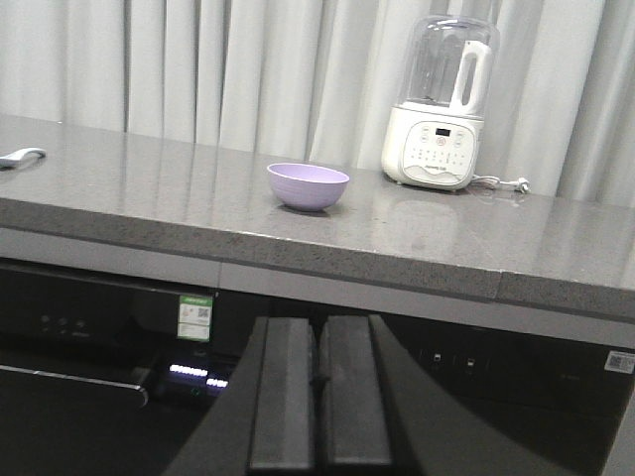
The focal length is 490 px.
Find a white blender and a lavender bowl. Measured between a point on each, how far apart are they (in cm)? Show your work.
White blender: at (433, 136), depth ≈ 104.5 cm
Lavender bowl: at (308, 187), depth ≈ 73.8 cm
Difference across the image ≈ 29.2 cm
Depth difference = 104.5 − 73.8 = 30.7 cm
Straight-line distance = √(difference across the image² + depth difference²) = √(29.2² + 30.7²) = 42.4 cm
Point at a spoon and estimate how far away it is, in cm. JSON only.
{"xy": [16, 156], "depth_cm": 80.4}
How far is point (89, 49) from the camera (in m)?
1.250
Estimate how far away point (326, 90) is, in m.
1.216
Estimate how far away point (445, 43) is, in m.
1.066
